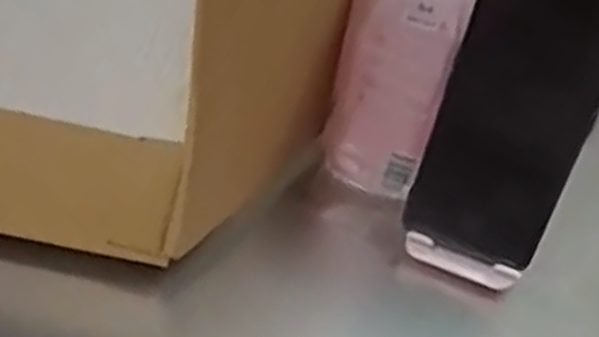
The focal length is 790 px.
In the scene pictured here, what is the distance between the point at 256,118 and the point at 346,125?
9.4cm

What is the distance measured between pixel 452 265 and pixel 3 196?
0.336 metres

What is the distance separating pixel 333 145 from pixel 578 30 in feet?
0.542

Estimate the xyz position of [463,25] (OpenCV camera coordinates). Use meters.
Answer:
(0.086, -0.076, 0.440)

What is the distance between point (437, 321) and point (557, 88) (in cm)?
16.2

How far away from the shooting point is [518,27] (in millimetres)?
424

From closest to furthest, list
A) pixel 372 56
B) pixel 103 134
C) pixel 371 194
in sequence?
pixel 372 56, pixel 371 194, pixel 103 134

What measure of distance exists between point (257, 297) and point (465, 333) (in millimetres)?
153

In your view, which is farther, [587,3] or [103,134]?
[103,134]

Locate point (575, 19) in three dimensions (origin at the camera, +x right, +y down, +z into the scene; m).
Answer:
(0.135, -0.073, 0.416)

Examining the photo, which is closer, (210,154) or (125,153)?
(210,154)

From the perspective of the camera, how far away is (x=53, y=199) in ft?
2.052

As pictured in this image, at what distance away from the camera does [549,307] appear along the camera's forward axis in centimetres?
49.8

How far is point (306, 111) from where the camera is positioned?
493 millimetres

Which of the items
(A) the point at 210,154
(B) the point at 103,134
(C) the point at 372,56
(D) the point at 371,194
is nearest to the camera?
(A) the point at 210,154

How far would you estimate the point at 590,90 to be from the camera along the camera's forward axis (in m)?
0.425

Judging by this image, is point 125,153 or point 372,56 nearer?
point 372,56

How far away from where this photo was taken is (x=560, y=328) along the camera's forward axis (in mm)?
494

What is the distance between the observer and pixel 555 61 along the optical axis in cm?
42.4

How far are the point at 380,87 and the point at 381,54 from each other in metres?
0.022

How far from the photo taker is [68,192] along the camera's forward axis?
24.71 inches

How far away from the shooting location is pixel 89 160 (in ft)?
2.021

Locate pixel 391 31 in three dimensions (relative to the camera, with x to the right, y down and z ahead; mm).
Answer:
(50, -75, 453)
